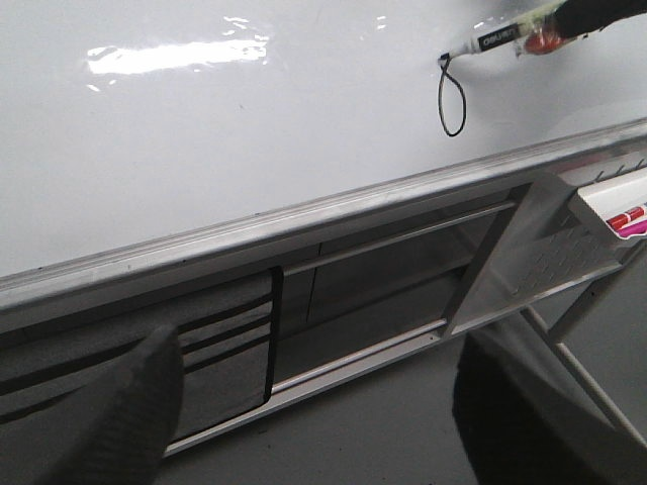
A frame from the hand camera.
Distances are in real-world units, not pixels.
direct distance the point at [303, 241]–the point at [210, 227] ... 0.079 meters.
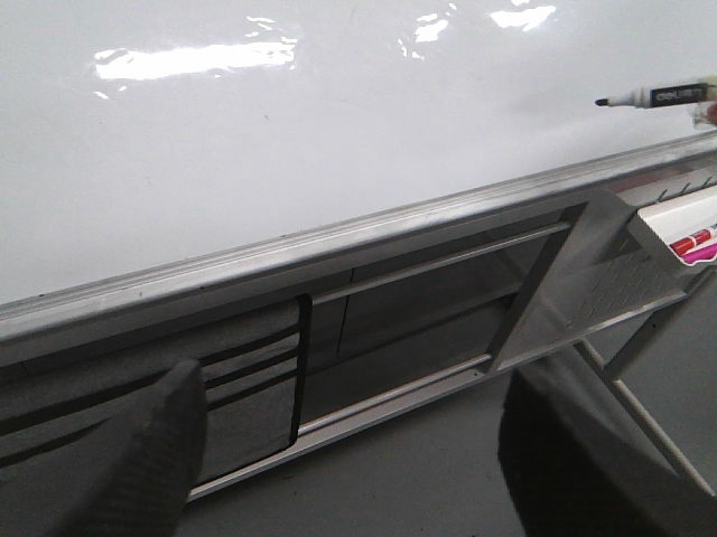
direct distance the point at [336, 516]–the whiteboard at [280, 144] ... 0.870 meters.
